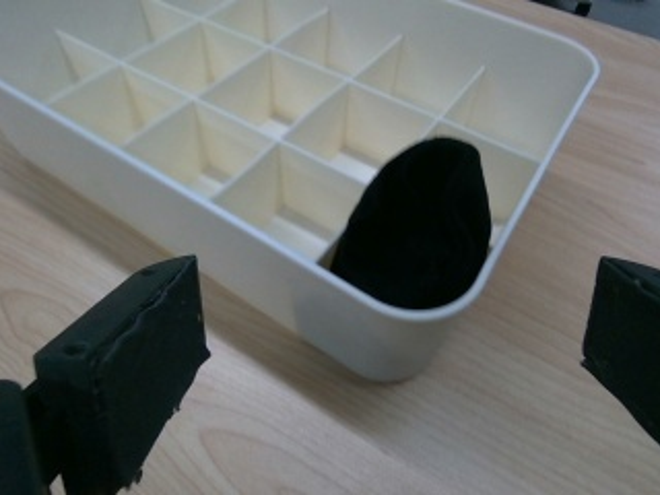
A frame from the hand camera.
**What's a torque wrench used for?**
It's used to tighten bolts or nuts to a specific torque.

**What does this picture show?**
It shows a robot gripper's view of a divided off-white container with a black fabric-like item in one corner compartment.

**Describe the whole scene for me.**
A cream plastic organizer divided into square compartments sits on a light wood-grain surface. A black, soft-looking item is tucked into the compartment at its near corner. Two dark gripper fingers show at the left and right edges of the view.

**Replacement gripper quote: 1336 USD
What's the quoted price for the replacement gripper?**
The replacement gripper is quoted at 1336 USD.

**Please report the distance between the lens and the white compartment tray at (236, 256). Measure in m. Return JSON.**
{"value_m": 0.177}

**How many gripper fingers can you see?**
Two.

